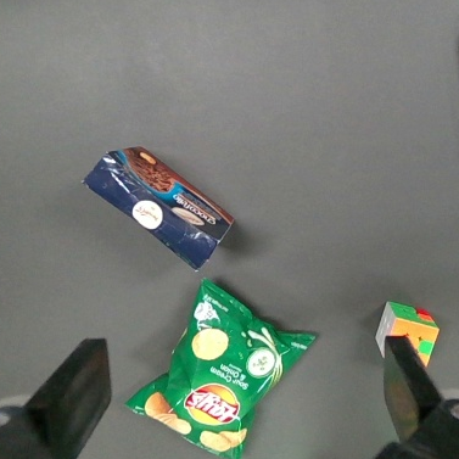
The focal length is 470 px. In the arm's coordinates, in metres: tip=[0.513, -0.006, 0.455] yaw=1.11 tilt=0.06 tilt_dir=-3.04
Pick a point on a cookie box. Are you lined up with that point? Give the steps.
Cookie box: pixel (158, 207)
Spot straight below the gripper: (275, 190)
Gap right in the image ~ -0.127 m
Gap up in the image ~ -0.012 m
Image right, in the arm's axes = (cos(yaw), sin(yaw)) = (cos(1.11), sin(1.11)) = (0.445, 0.896)
Image up, in the arm's axes = (-sin(yaw), cos(yaw)) = (-0.896, 0.445)
Move = gap right * image right + gap up * image up = -0.127 * (0.445, 0.896) + (-0.012) * (-0.896, 0.445) = (-0.046, -0.119) m
New position = tip + move = (0.513, -0.006) + (-0.046, -0.119) = (0.467, -0.125) m
Length of the move = sqrt((-0.046)**2 + (-0.119)**2) = 0.128 m
Lined up (within 0.02 m)? 0.128 >= 0.02, so no
